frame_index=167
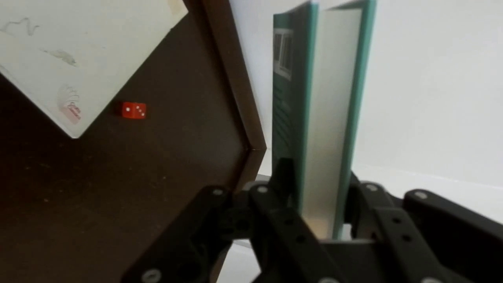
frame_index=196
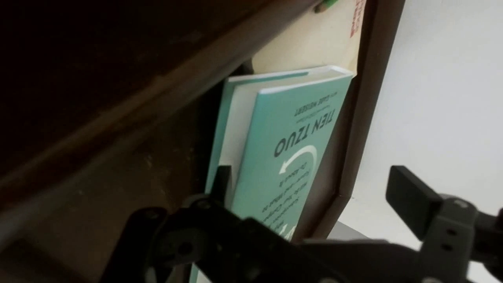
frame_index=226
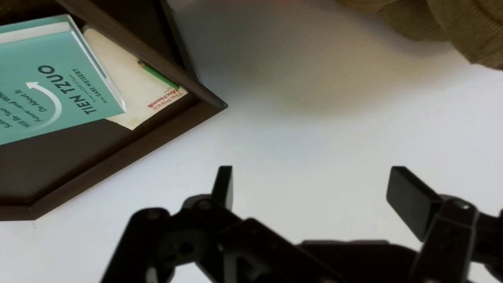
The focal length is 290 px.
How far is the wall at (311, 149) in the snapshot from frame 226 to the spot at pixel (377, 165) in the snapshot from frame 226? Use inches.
4.4 inches.

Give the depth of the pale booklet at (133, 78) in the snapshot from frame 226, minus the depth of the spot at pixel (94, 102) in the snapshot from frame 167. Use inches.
6.2 inches.

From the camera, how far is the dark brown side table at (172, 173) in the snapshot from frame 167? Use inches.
14.0 inches.

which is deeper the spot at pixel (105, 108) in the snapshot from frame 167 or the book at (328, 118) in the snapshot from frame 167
The spot at pixel (105, 108) in the snapshot from frame 167.

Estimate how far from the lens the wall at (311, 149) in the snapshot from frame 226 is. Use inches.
20.1 inches.

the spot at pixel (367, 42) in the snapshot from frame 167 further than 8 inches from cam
Nope.

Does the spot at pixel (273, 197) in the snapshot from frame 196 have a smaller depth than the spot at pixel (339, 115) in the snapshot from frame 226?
Yep.

